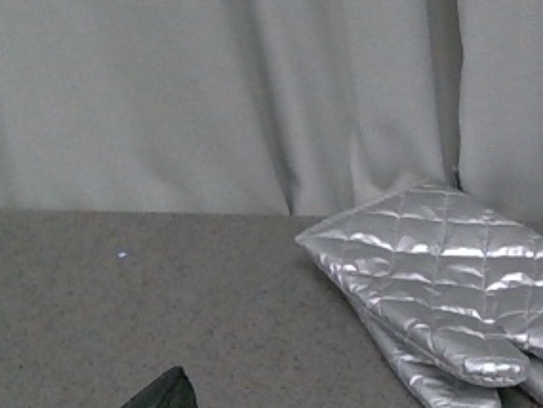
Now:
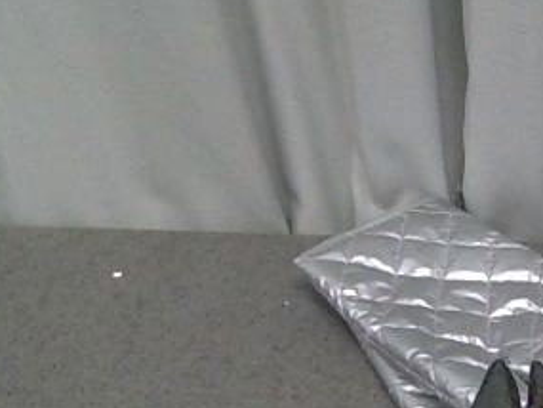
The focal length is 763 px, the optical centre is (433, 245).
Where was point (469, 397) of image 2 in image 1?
[466, 363]
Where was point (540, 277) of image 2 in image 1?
[534, 252]
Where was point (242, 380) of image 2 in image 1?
[246, 352]
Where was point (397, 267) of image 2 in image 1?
[395, 244]
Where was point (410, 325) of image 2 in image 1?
[408, 297]
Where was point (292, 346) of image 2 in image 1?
[294, 320]
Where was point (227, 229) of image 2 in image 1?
[229, 211]
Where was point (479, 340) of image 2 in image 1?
[475, 312]
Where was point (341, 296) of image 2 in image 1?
[342, 271]
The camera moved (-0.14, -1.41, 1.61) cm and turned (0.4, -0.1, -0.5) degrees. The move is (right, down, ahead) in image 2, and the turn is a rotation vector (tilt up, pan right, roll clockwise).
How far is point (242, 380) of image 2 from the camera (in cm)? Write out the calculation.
Match in image 1: (246, 352)
Lens distortion: small
Without the rotation = (246, 352) rotated by (-0.4, 0.1, 0.5) degrees = (246, 356)
Parallax in y = 356 − 380 = -24 px
Pixels from centre = 356 − 245 = 111 px
Depth = (focal length × move down − pixels from centre × move ahead) / parallax = (763 × (-1.41) − 111 × 1.61) / (-24) = (-1075.83 − 178.71) / (-24) = -1254.54 / (-24) = 52.3 cm
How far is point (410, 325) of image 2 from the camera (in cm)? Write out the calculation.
Match in image 1: (408, 297)
Lens distortion: small
Without the rotation = (408, 297) rotated by (-0.4, 0.1, 0.5) degrees = (409, 302)
Parallax in y = 302 − 325 = -23 px
Pixels from centre = 302 − 245 = 57 px
Depth = (focal length × move down − pixels from centre × move ahead) / parallax = (763 × (-1.41) − 57 × 1.61) / (-23) = (-1075.83 − 91.77) / (-23) = -1167.6 / (-23) = 50.8 cm
